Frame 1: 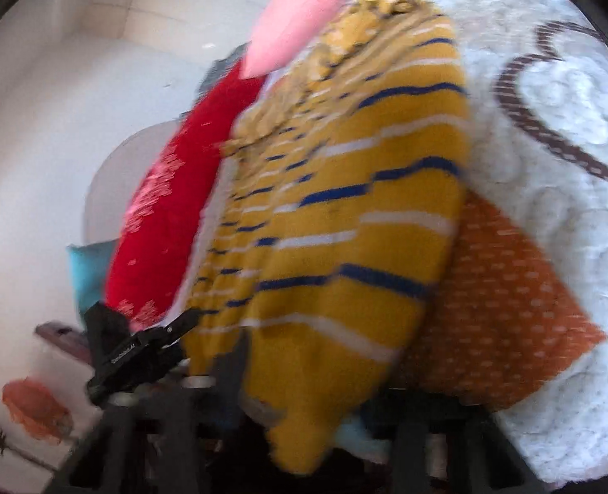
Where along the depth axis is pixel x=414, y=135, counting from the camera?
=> Around 3.8 inches
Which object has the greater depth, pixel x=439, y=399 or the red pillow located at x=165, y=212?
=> The red pillow located at x=165, y=212
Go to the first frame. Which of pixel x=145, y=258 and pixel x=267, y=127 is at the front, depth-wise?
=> Pixel x=267, y=127
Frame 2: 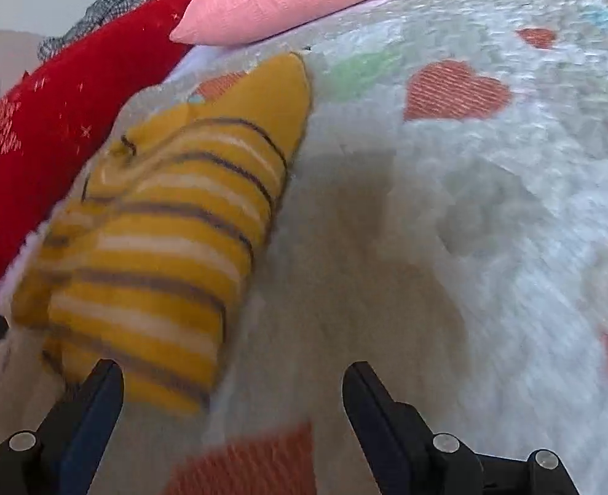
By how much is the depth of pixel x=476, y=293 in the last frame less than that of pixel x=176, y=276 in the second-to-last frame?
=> 18.8 inches
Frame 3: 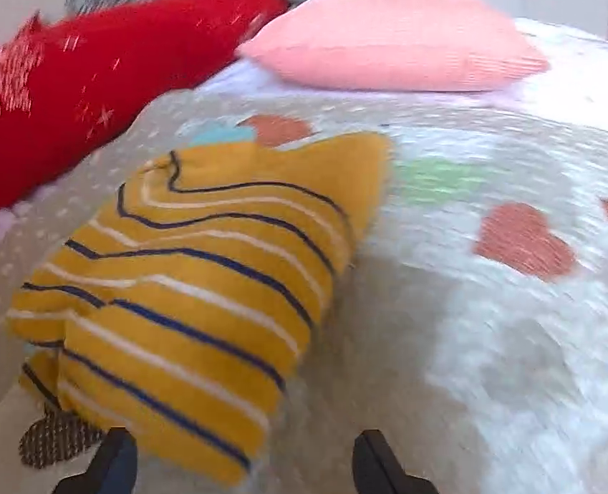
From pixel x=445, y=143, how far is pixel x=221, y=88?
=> Around 18.5 inches
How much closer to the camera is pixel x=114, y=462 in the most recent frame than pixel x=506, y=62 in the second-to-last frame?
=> 6.5 inches
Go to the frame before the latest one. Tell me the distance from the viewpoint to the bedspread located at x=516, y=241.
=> Around 6.5 inches
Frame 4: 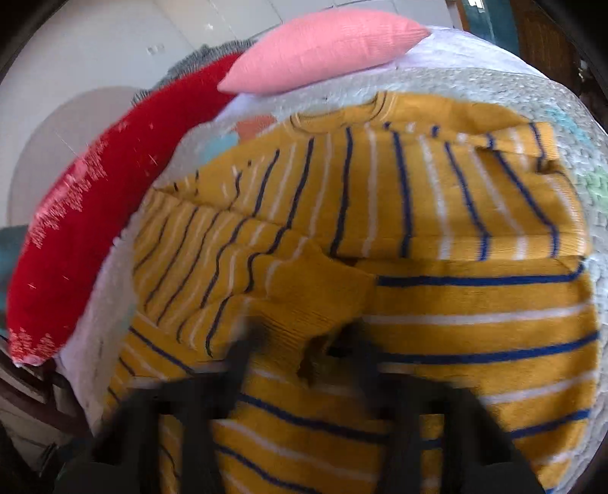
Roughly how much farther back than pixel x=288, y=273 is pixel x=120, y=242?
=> Around 8.9 inches
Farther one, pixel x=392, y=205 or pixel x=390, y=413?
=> Pixel x=392, y=205
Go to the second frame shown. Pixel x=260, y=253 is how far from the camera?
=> Around 8.9 inches
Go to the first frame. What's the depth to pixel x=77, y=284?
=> Around 23.5 inches
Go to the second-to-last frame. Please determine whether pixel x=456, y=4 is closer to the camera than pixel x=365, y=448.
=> No
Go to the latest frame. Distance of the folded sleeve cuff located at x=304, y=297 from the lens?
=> Around 4.8 inches
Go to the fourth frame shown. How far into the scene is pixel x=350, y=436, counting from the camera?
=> Around 3.3 inches
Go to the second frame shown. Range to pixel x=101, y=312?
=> Around 6.9 inches
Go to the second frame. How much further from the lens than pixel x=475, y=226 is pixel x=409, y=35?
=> Around 6.3 inches
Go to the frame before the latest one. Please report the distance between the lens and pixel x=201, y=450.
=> Around 7.7 inches
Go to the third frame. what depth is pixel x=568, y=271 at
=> Around 11.6 inches
